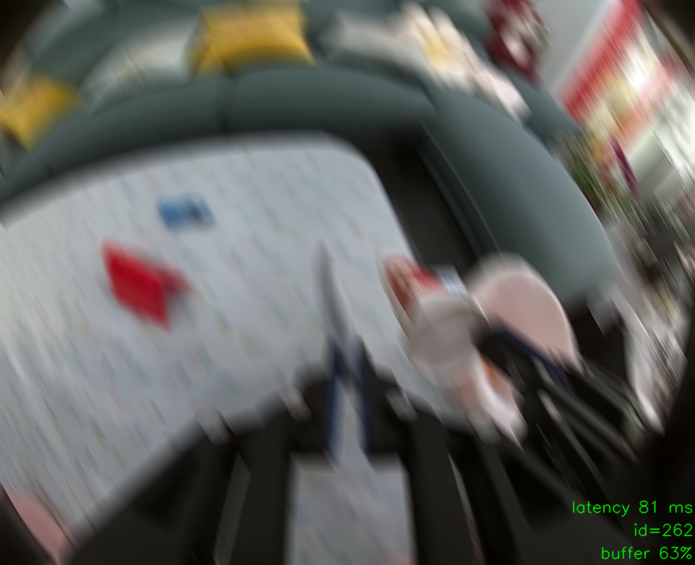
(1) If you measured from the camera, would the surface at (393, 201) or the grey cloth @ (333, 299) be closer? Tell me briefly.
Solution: Looks like the grey cloth @ (333, 299).
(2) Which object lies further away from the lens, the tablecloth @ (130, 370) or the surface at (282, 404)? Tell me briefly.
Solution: The tablecloth @ (130, 370) is further away.
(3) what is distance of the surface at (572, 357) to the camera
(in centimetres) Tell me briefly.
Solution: The surface at (572, 357) sits about 29.9 centimeters away.
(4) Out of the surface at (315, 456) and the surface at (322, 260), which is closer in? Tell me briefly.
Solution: That's the surface at (315, 456).
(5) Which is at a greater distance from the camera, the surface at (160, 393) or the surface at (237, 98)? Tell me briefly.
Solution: The surface at (237, 98), it's more distant.
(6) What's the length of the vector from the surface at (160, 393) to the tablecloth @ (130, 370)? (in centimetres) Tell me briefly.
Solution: The distance is about 4.3 centimeters.
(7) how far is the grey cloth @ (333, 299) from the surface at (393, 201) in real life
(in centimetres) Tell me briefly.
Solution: Roughly 95.7 centimeters.
